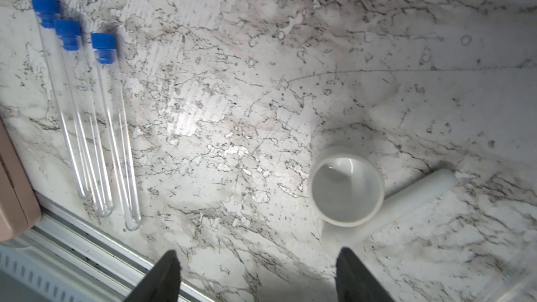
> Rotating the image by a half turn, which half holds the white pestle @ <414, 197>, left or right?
left
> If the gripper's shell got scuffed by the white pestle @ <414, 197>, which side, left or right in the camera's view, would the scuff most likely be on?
right
